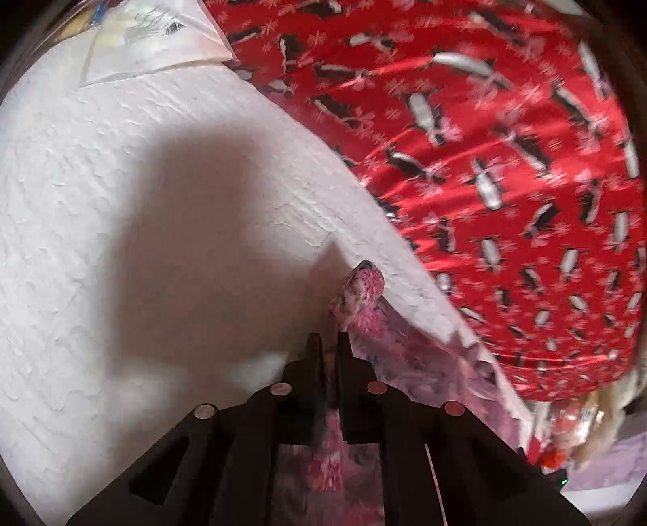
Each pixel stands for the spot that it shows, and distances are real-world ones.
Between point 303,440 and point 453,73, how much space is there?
0.227 meters

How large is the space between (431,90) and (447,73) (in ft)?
0.067

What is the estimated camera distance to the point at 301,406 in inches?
3.10

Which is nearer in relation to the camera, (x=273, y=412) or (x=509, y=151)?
(x=273, y=412)

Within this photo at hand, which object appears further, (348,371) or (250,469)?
(348,371)

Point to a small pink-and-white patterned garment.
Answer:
(364,291)

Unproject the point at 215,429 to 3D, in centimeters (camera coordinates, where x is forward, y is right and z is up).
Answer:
(6.1, -3.4, -5.0)

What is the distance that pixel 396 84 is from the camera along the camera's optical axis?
140mm

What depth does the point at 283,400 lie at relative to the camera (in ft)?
0.249

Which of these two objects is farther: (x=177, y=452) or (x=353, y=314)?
(x=353, y=314)

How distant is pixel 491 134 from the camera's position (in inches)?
5.23

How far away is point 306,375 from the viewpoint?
9.3cm

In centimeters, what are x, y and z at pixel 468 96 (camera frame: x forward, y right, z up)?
(12.4, 10.4, 12.4)

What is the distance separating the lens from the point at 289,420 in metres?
0.074

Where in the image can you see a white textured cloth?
[141, 202]

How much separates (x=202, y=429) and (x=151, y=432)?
5.7 centimetres

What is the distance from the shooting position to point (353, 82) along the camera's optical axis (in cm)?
14.9

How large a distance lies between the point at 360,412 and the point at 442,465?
3.5cm

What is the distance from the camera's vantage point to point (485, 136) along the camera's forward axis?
0.135 metres

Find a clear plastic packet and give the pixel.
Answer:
(153,36)
